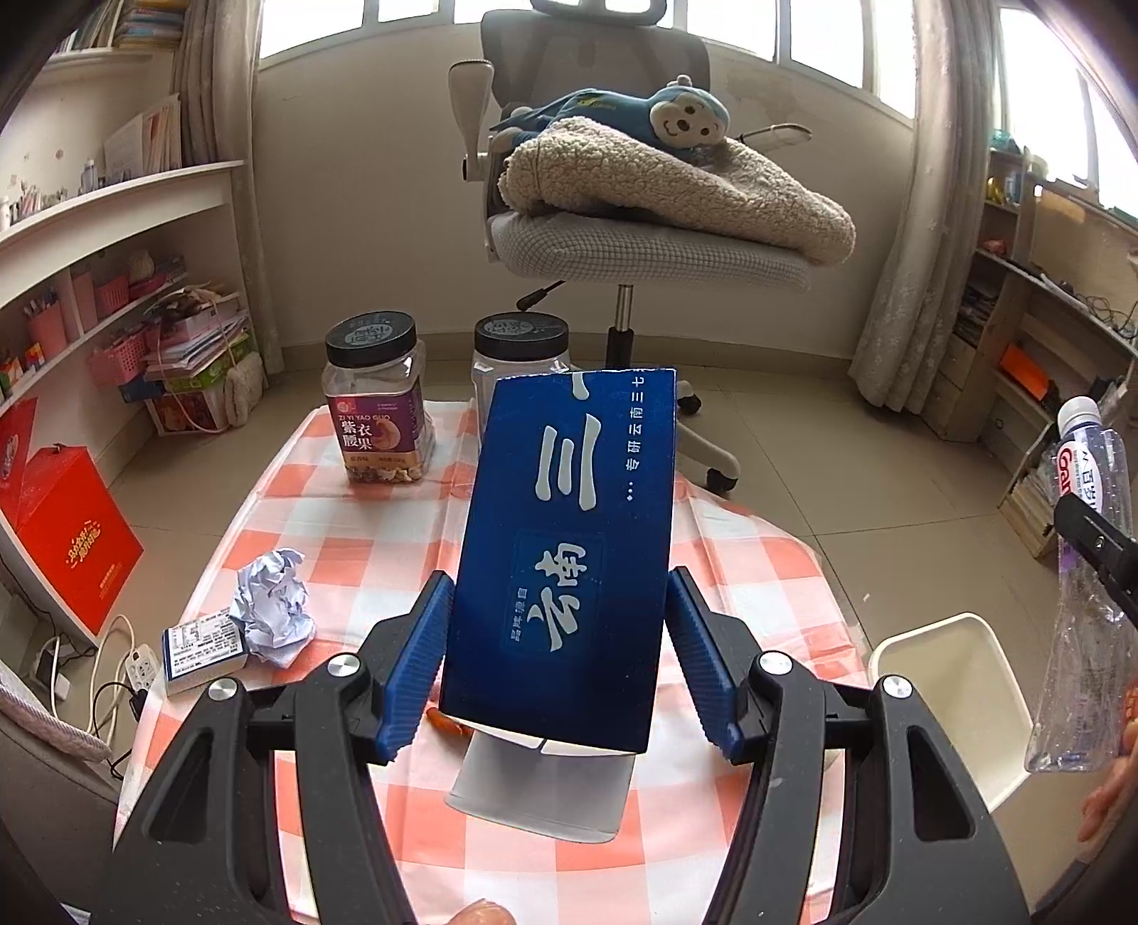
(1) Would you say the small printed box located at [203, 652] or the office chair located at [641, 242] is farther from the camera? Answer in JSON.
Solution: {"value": "office chair"}
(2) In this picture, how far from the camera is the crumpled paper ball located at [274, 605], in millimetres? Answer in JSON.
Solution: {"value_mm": 265}
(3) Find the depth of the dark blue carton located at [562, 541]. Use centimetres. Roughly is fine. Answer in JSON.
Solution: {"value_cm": 11}
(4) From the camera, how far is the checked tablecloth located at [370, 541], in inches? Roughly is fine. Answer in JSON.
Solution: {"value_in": 15}
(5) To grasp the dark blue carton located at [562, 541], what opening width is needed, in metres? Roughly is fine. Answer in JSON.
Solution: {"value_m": 0.06}
